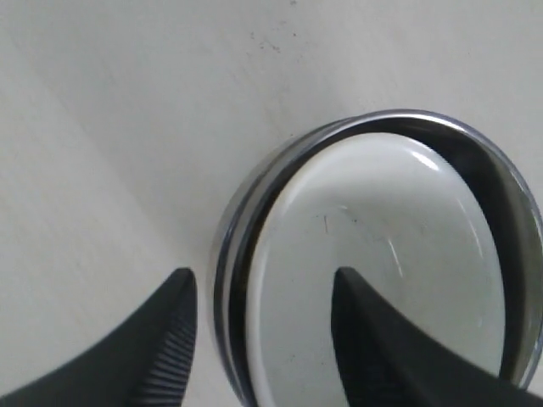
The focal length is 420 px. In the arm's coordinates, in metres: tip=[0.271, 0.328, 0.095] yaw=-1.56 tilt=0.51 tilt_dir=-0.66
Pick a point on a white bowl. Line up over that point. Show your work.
White bowl: pixel (382, 254)
Going straight down, the gripper lands at: (258, 290)
Gap right in the picture: about 0.084 m
Gap up in the picture: about 0.003 m
Picture right, in the arm's axes = (cos(yaw), sin(yaw)) = (cos(-1.56), sin(-1.56)) = (0.011, -1.000)
Picture up, in the arm's axes = (-sin(yaw), cos(yaw)) = (1.000, 0.011)
Move = gap right * picture right + gap up * picture up = 0.084 * (0.011, -1.000) + 0.003 * (1.000, 0.011) = (0.004, -0.084) m
New position = tip + move = (0.271, 0.328) + (0.004, -0.084) = (0.275, 0.244) m
Distance to move = sqrt(0.004^2 + (-0.084)^2) = 0.084 m
Lined up before the move (within 0.02 m)? 0.084 >= 0.02, so no
